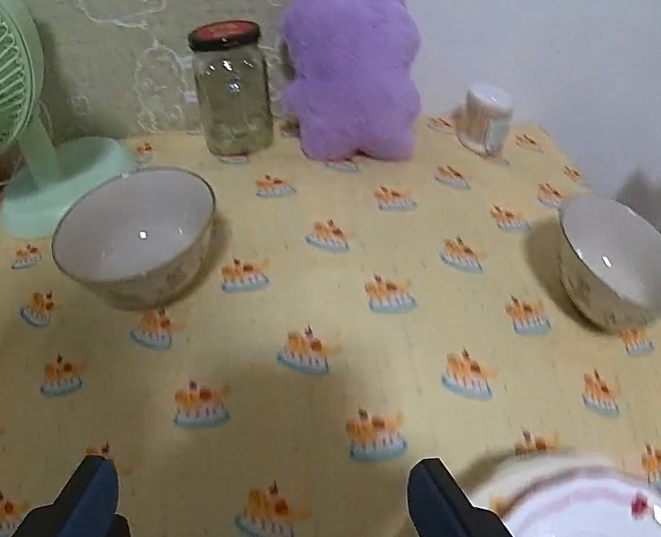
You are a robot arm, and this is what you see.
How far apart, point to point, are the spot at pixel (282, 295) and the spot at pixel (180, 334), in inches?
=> ~3.3 inches
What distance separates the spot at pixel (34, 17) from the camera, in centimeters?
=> 38.2 centimeters from the camera.
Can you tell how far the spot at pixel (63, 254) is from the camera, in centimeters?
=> Approximately 28.9 centimeters.
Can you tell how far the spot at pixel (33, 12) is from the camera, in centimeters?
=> Roughly 37.7 centimeters from the viewpoint.
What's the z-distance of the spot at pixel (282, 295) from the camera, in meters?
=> It's about 0.346 meters away.
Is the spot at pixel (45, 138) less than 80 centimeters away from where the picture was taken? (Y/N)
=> Y
